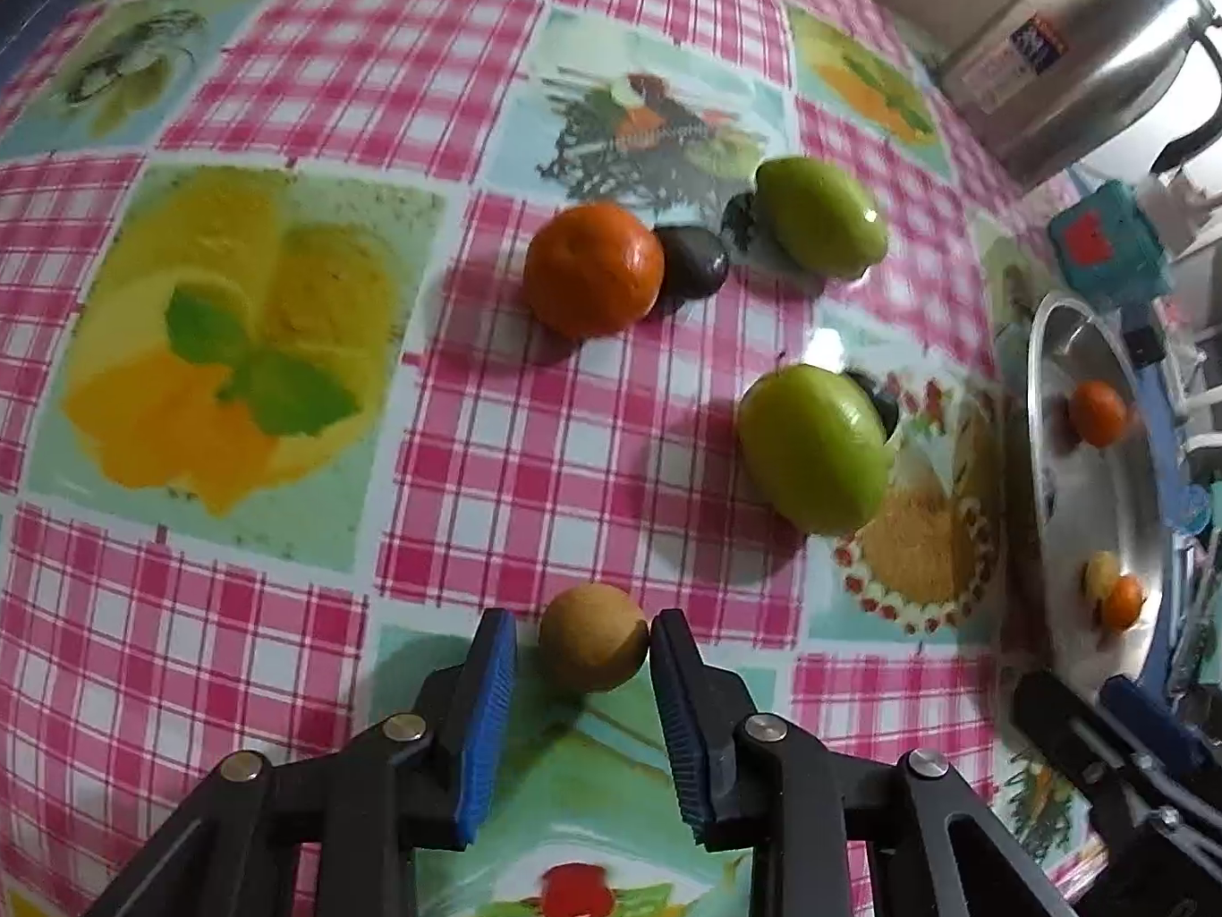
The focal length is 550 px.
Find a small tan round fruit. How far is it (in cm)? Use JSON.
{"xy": [591, 626], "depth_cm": 11.6}
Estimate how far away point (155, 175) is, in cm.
12.6
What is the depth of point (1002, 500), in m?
0.195
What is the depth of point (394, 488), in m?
0.135
